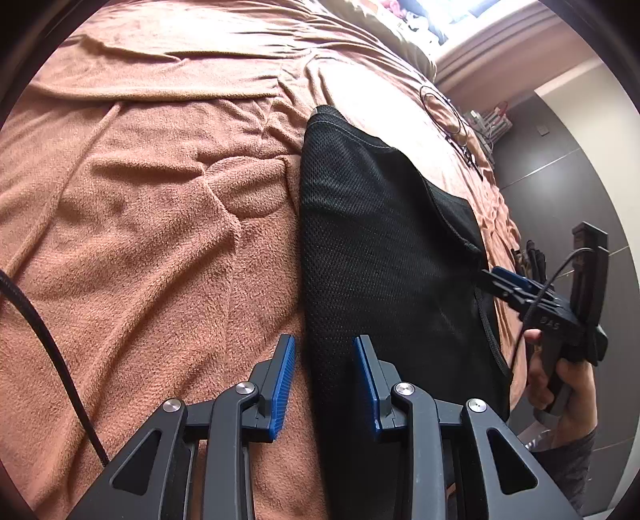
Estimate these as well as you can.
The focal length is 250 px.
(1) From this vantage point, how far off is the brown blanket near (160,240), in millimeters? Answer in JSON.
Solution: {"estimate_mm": 94}
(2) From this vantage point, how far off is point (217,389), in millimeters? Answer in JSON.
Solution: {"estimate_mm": 91}
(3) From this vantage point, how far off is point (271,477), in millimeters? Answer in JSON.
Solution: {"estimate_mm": 84}
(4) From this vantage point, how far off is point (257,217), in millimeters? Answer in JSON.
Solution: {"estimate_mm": 132}
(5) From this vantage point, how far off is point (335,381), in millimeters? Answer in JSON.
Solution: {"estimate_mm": 111}
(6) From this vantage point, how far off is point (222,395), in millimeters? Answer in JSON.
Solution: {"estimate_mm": 70}
